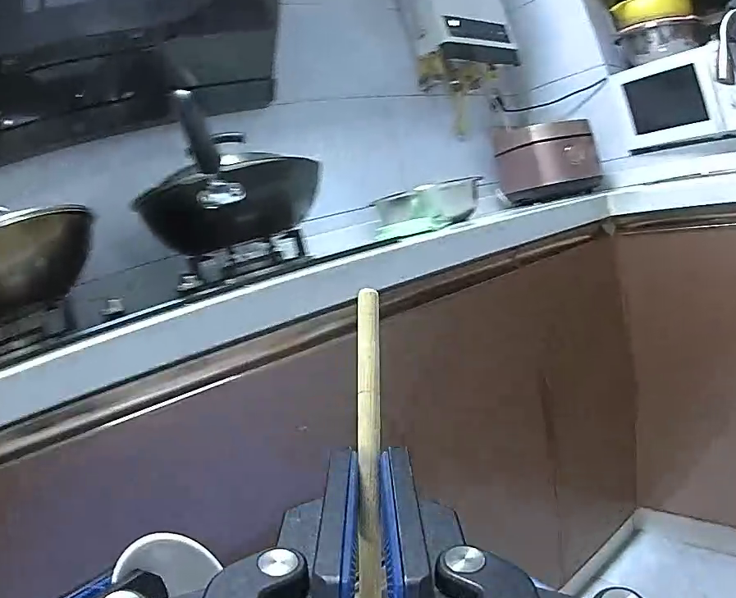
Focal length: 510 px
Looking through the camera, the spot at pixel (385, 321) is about 0.620 m away.
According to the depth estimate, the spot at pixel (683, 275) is 0.822 m from the camera.
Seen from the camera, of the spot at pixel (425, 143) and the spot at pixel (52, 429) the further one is the spot at pixel (425, 143).
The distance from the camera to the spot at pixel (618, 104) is 1.340 m.
